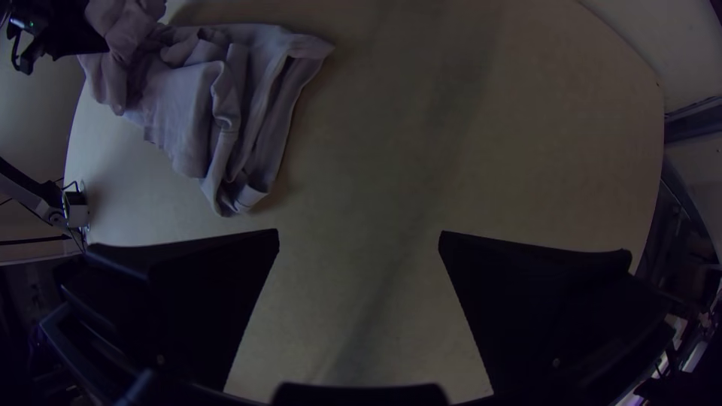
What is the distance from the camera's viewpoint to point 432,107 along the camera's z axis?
0.717ft

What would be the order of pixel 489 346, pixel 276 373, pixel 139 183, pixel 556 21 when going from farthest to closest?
1. pixel 139 183
2. pixel 276 373
3. pixel 556 21
4. pixel 489 346

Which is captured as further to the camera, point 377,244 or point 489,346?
point 377,244

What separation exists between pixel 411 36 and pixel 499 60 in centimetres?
9.0

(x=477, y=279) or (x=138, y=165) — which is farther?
(x=138, y=165)

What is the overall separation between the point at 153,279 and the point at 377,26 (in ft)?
0.863

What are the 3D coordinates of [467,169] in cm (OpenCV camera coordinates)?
(9.3, -0.2, 21.1)

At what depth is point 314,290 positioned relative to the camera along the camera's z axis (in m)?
0.228

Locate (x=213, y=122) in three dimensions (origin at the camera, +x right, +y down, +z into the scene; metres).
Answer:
(-0.135, -0.046, 0.210)

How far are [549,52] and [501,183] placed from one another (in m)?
0.160

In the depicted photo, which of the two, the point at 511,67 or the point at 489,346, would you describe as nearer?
the point at 489,346

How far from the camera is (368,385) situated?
21.4cm

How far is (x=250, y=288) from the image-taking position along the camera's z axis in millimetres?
80

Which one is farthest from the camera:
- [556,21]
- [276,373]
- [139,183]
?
[139,183]

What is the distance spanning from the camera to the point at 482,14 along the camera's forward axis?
8.40 inches

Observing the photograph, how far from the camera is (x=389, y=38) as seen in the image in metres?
0.228

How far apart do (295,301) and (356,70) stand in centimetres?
23.4

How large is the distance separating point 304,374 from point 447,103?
12.95 inches

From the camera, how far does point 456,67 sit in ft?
0.710

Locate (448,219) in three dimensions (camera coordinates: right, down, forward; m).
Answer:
(0.077, 0.041, 0.212)

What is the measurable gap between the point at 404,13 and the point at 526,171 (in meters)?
0.195

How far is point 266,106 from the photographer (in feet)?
0.724

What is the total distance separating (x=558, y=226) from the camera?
19.3 centimetres
